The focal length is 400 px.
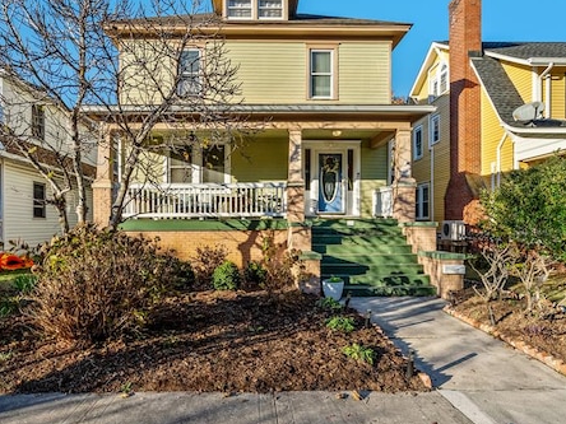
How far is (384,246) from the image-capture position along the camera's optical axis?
9.82m

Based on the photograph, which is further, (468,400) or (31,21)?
(31,21)

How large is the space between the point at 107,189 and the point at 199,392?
715cm

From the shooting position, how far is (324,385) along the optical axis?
4.02m

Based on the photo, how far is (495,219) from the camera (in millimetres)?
9362

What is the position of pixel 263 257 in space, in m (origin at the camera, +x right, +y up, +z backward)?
(-0.49, -1.11, -9.44)

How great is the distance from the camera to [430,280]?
348 inches

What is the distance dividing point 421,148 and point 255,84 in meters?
9.72

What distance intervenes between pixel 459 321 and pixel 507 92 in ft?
35.6

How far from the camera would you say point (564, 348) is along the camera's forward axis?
203 inches

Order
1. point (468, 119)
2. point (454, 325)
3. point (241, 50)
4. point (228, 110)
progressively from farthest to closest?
point (468, 119) > point (241, 50) > point (228, 110) > point (454, 325)

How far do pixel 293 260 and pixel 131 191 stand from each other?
477 centimetres

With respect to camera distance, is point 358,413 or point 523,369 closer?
point 358,413

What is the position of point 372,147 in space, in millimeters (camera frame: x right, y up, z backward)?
(2914, 2119, -13272)

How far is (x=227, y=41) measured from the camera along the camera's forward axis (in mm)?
12296

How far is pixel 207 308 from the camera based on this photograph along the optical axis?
21.0 feet

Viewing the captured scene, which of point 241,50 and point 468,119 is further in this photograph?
point 468,119

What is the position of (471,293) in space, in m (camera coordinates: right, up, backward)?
(3.73, -1.64, -8.10)

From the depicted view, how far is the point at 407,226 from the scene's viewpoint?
33.5 feet

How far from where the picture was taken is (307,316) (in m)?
6.18

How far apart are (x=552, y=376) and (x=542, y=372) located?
0.11m

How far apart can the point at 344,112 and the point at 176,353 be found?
791 cm

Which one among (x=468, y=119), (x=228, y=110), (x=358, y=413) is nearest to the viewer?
(x=358, y=413)
